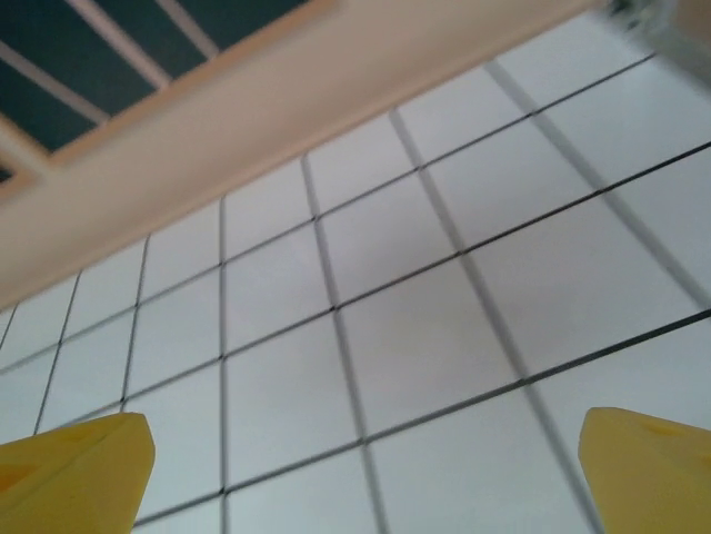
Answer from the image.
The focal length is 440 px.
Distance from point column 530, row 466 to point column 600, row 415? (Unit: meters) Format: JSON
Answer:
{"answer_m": 0.156}
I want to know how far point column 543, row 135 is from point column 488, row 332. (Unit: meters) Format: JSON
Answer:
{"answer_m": 0.170}
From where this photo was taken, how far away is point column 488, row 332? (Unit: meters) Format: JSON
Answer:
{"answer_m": 0.267}
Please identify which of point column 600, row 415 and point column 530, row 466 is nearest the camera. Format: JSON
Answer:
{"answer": "point column 600, row 415"}
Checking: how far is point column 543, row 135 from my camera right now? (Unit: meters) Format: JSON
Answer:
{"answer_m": 0.336}
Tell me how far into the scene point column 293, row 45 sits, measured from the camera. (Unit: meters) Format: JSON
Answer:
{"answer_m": 0.403}
